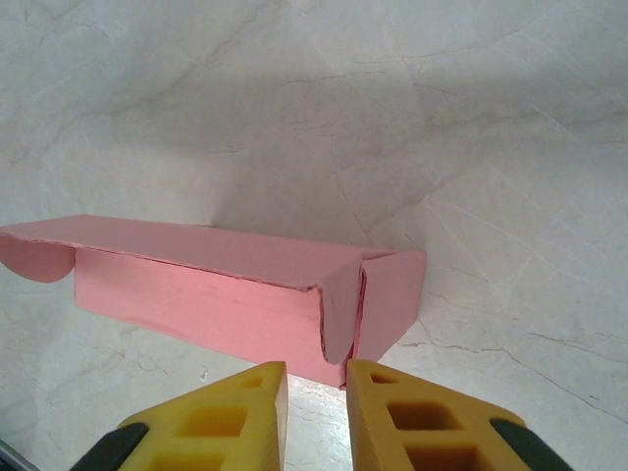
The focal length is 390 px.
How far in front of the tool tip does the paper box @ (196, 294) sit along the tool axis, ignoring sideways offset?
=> 60 millimeters
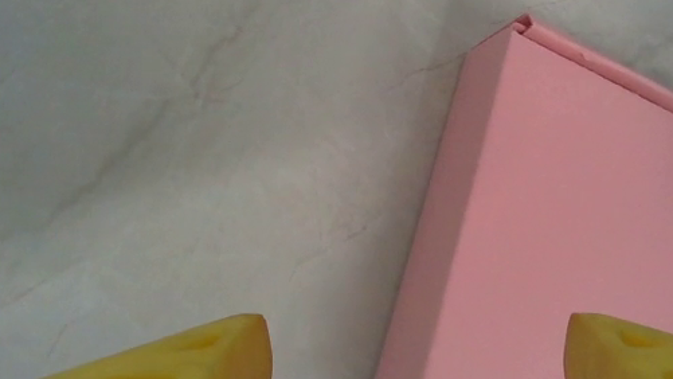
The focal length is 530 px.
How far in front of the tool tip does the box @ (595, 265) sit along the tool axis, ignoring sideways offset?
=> 73 millimeters
